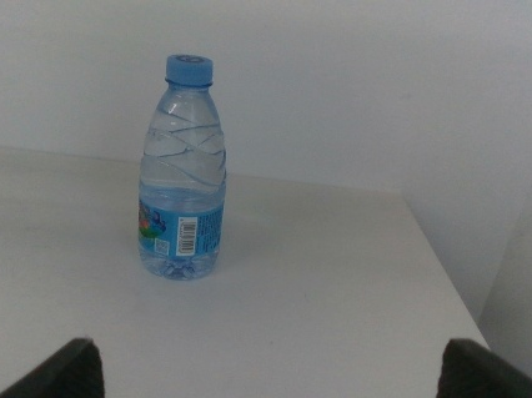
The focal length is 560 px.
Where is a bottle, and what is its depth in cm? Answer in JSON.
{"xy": [182, 166], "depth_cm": 41.4}
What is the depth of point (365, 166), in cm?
65.1
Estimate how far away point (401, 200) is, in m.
0.669
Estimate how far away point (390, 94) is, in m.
0.610
